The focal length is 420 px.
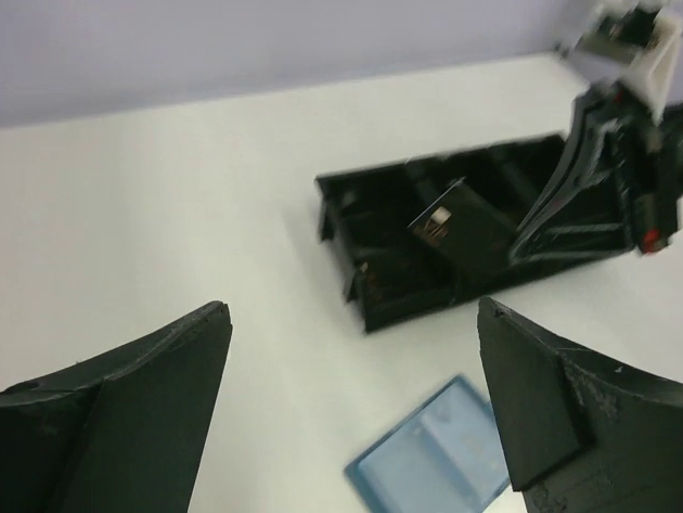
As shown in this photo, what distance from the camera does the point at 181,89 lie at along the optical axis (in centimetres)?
65.1

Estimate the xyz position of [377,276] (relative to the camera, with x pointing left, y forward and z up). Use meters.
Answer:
(-0.042, 0.491, -0.023)

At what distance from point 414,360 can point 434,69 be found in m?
0.564

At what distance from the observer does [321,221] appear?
0.500 meters

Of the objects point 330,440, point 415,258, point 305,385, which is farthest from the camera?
point 415,258

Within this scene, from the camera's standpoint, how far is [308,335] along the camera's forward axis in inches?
17.97

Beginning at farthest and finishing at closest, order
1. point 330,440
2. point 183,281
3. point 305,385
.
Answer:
point 183,281 → point 305,385 → point 330,440

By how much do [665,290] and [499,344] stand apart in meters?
0.556

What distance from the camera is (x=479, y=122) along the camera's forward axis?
0.699 meters

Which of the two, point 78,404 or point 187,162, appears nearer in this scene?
point 78,404

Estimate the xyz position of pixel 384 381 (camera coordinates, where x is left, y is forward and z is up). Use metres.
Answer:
(-0.044, 0.436, -0.129)

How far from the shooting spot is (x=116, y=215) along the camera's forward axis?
1.706ft

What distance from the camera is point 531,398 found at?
0.332 ft

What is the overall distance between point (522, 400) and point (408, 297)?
1.099ft

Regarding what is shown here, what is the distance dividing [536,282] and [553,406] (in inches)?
18.76

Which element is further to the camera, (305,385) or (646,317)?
(646,317)

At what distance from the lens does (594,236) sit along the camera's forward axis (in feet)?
0.963

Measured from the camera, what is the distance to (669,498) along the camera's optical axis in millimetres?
61

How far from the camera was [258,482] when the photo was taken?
37.4 cm

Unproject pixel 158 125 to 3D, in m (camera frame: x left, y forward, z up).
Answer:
(0.266, 0.618, 0.191)

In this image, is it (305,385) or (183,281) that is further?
(183,281)

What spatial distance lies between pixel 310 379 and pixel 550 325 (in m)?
0.286

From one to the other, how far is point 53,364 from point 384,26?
2.176ft
